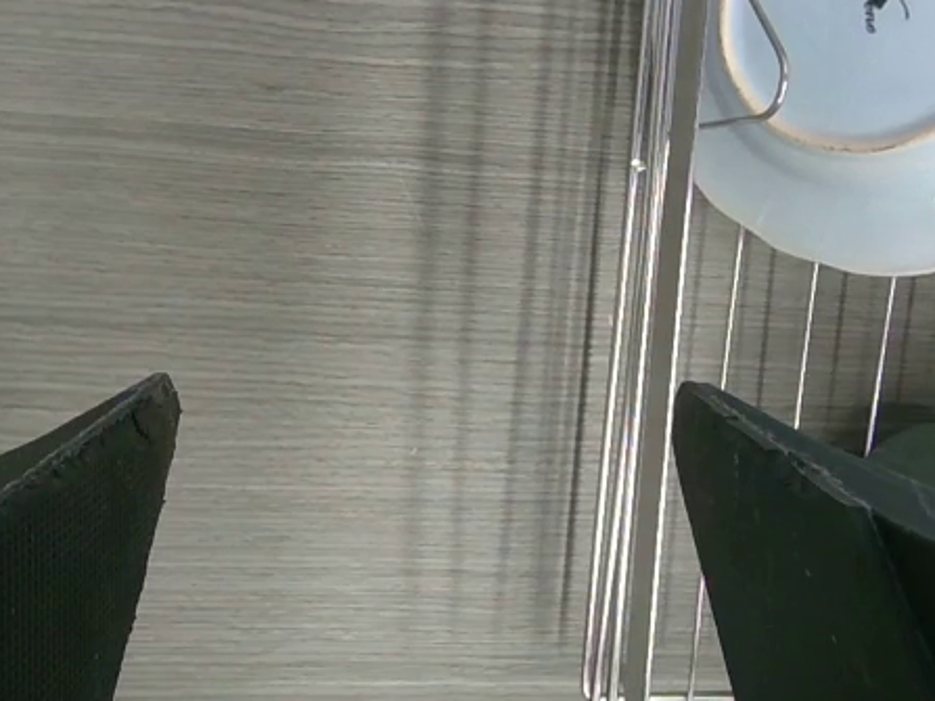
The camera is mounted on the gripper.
- From the point of view of a person staring straight into this camera, is the dish rack at x=856, y=358 toward their right or left?
A: left
B: right
- A
- To set a cup down as far from the dish rack at x=856, y=358 as possible, which side of the image should it go on, right or left?
A: left
B: right
- A
